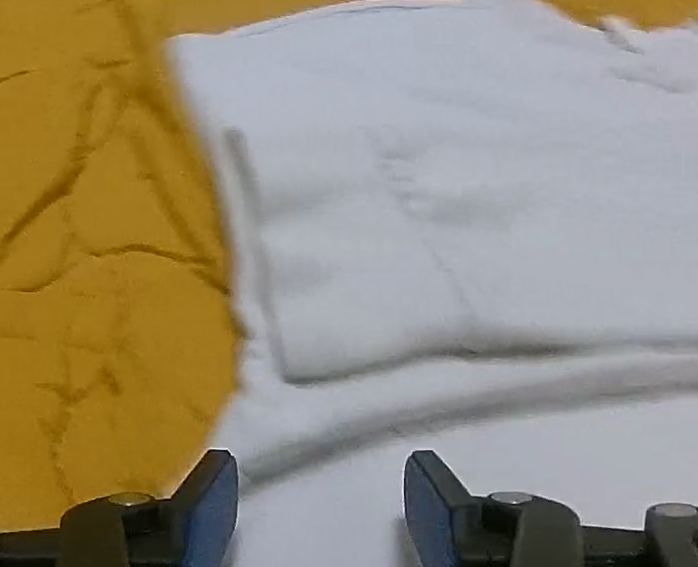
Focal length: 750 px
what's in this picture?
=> a white piece of clothing or cloth with folds in it lies on a wrinkled mustard yellow fabric, with dark gripper fingers at the bottom edge.
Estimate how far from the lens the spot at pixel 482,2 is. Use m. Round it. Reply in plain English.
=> The z-distance from the camera to the spot at pixel 482,2 is 0.42 metres.
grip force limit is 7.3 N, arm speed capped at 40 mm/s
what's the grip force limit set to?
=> 7.3 N
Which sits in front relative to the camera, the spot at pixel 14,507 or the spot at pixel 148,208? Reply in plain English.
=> In the depth comparison of the spot at pixel 14,507 and the spot at pixel 148,208, the closer one is the spot at pixel 14,507.
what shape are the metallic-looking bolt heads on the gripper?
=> round
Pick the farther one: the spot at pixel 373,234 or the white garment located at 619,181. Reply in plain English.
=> Of the spot at pixel 373,234 and the white garment located at 619,181, the camera is farther from the white garment located at 619,181.
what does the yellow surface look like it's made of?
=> wrinkled fabric
